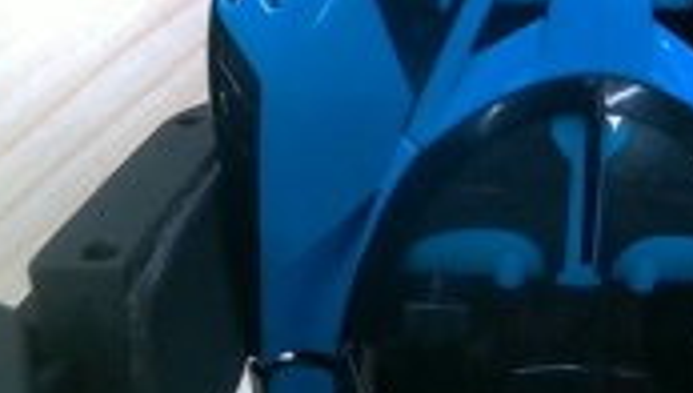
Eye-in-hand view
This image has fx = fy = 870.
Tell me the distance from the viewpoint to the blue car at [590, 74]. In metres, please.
about 0.063 metres
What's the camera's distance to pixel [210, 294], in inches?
about 3.2 inches
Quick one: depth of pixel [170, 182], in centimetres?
about 8.1 centimetres
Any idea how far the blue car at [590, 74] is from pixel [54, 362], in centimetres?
about 4.7 centimetres
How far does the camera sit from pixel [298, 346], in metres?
about 0.081 metres
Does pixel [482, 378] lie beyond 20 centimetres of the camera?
no
